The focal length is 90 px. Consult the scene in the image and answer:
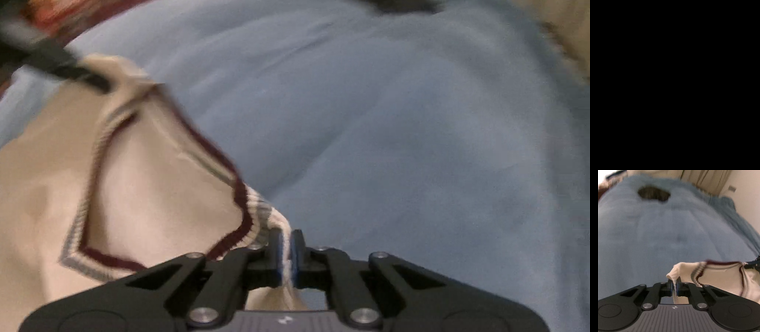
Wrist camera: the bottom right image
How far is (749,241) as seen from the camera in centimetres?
71.1

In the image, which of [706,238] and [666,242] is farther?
[706,238]

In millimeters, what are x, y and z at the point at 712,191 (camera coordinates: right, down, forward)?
(572, -1017, 1270)

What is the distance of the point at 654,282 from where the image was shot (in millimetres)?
207

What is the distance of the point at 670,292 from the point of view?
0.095 metres

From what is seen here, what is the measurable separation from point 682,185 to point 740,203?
0.838m

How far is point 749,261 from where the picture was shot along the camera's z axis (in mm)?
345

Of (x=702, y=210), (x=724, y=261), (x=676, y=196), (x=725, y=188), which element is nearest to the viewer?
(x=724, y=261)

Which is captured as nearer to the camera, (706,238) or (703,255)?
(703,255)

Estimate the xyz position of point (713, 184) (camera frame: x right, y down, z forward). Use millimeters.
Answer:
(577, -1099, 1162)

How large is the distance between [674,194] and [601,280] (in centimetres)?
83.1

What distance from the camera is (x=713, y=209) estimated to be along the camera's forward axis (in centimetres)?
97.9

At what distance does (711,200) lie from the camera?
1115mm

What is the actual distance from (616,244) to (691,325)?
0.282 m

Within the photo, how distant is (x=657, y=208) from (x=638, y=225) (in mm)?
224

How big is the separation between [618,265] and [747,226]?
1118mm

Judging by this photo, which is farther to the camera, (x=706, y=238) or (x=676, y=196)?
(x=676, y=196)

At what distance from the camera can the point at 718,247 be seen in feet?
1.206

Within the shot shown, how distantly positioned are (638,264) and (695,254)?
0.184 metres

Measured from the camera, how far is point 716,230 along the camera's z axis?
0.449m

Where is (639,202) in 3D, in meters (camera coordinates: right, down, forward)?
(-0.253, -0.322, 0.502)

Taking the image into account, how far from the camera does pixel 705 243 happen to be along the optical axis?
0.363 m

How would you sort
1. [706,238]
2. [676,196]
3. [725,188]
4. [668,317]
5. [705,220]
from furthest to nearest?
1. [725,188]
2. [676,196]
3. [705,220]
4. [706,238]
5. [668,317]
